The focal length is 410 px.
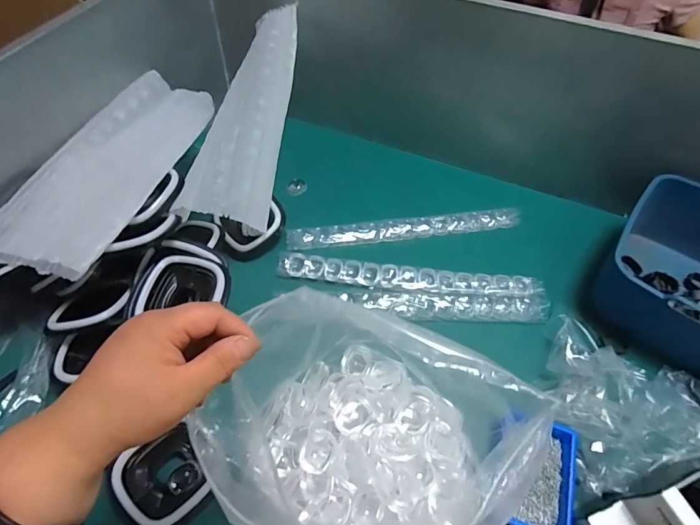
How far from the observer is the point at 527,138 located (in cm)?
94.4

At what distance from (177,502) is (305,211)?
0.622 m

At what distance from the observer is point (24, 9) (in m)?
0.969

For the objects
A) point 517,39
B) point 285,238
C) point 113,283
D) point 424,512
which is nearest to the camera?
point 424,512

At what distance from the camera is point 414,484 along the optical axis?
15.71 inches

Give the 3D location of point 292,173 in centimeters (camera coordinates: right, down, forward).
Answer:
(-12.9, -19.9, 92.2)

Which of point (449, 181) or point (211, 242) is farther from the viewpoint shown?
point (449, 181)

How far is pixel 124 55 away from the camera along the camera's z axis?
711 mm

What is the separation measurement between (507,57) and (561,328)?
24.15 inches

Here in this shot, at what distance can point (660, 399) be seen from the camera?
0.647 metres

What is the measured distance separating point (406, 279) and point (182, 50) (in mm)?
634

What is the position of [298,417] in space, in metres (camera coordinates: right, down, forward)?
(-0.056, 0.171, 0.445)

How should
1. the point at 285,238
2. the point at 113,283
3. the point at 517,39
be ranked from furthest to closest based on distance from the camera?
the point at 517,39 → the point at 285,238 → the point at 113,283

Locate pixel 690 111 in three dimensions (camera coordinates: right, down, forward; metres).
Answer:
(0.615, -0.273, 0.762)

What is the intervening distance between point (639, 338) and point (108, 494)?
2.790 feet

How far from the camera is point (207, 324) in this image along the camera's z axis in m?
0.274

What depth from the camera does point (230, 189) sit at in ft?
2.237

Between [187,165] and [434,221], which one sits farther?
[434,221]

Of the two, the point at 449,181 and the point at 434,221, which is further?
the point at 449,181

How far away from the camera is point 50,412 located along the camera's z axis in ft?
0.776

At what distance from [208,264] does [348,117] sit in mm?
518

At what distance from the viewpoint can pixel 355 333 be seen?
484mm

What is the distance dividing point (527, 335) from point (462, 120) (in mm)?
538
